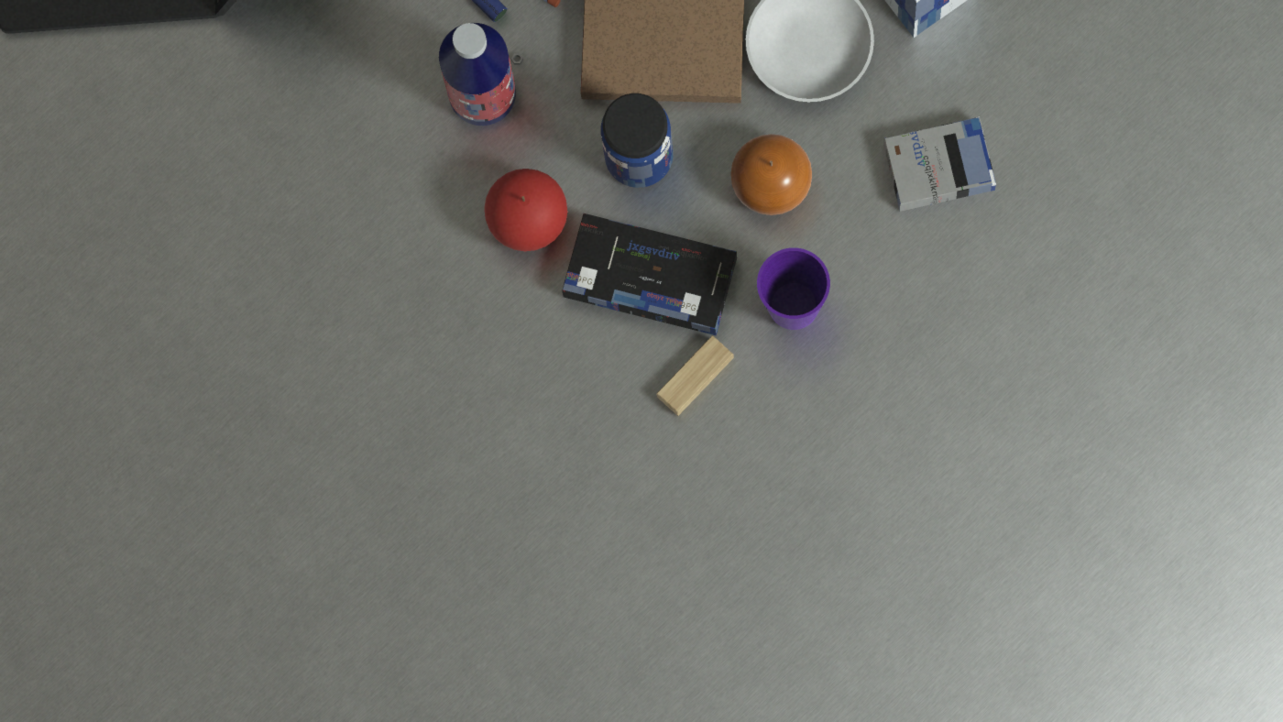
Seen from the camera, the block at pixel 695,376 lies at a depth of 4.40 meters.
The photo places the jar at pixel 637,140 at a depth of 4.35 meters.
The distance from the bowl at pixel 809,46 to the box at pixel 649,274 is 0.27 meters.
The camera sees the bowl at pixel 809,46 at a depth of 4.48 meters.
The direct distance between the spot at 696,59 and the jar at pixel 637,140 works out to 0.15 meters.
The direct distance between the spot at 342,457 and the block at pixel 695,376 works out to 0.34 meters.
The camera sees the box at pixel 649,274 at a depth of 4.41 meters.
